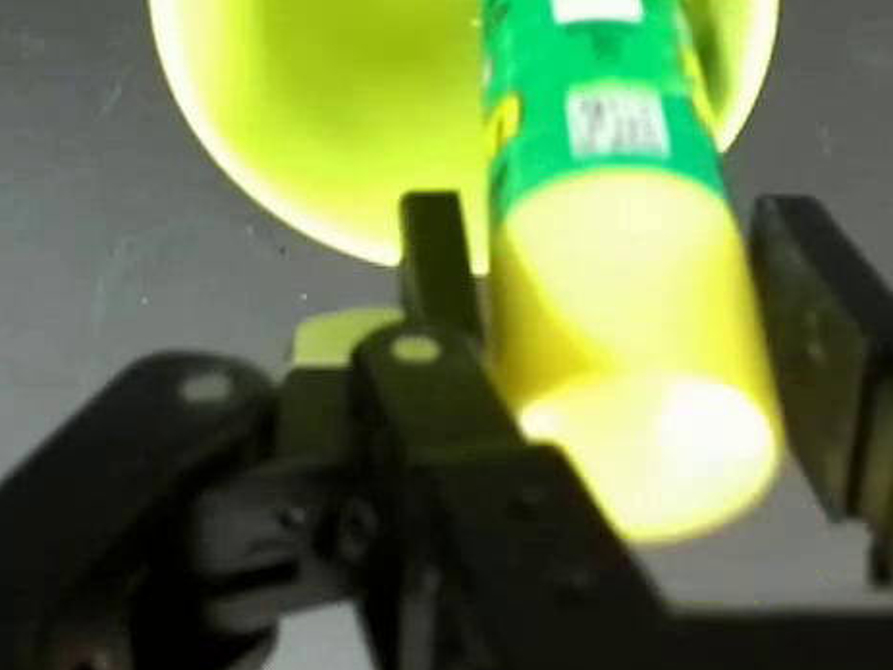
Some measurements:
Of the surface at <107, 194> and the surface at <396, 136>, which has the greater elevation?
the surface at <396, 136>

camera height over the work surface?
approx. 0.273 m

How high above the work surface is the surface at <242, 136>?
approx. 0.092 m

